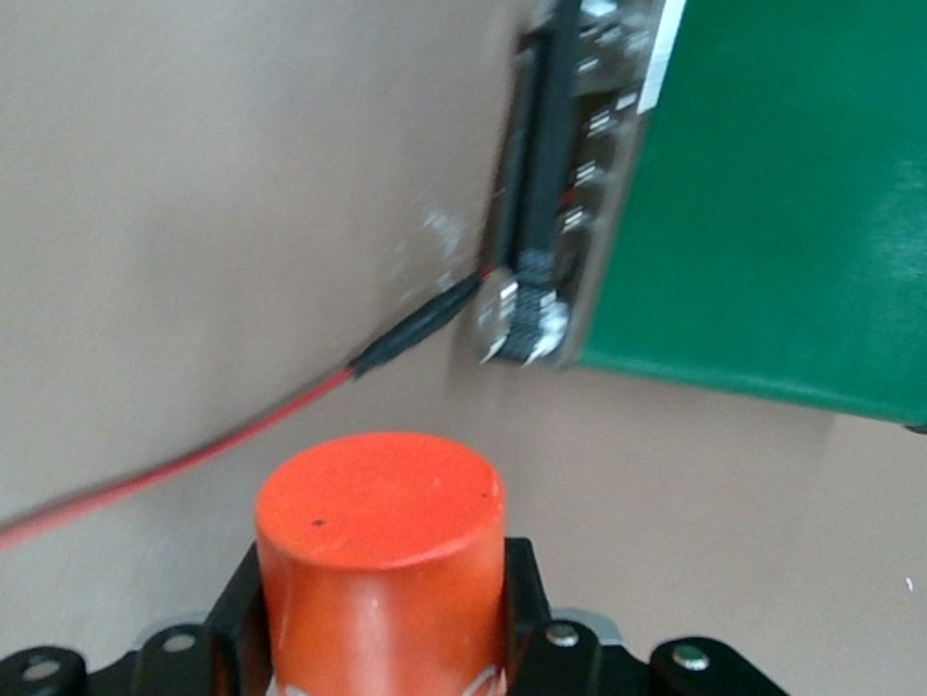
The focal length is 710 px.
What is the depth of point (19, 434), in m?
0.250
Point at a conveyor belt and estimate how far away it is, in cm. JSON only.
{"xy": [799, 153], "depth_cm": 21.5}
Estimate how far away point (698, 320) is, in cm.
22.2
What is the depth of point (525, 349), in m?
0.212
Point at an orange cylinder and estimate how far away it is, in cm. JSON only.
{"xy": [380, 566], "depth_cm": 11.2}
